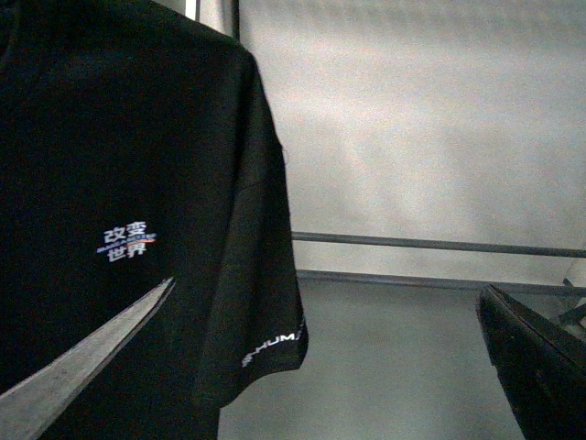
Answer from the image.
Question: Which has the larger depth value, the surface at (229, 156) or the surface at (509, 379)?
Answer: The farther one is the surface at (229, 156).

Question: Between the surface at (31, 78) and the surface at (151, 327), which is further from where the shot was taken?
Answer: The farther one is the surface at (31, 78).

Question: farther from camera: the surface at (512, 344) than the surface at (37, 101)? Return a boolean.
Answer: false

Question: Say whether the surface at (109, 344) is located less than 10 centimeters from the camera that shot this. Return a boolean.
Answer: true

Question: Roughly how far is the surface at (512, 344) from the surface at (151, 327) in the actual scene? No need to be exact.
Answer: About 8 centimeters, straight-line.

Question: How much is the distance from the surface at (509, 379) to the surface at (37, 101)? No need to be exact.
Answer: The distance is about 26 centimeters.

